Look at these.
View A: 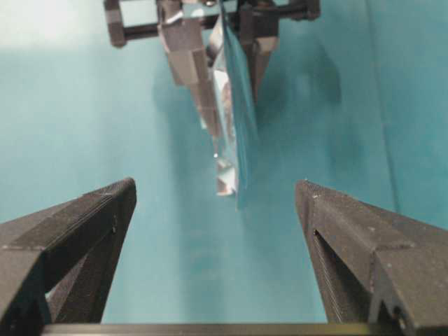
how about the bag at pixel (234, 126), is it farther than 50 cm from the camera No.
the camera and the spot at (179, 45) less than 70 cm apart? Yes.
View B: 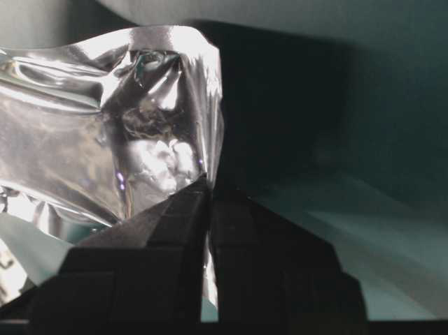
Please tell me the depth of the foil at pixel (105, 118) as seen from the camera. 17.7 cm.
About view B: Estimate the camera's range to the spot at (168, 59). 14.6 cm.
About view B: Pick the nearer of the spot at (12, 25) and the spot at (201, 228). The spot at (201, 228).
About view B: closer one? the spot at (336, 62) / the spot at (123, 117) The spot at (336, 62).
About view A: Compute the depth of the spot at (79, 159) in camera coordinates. 39.0 cm.
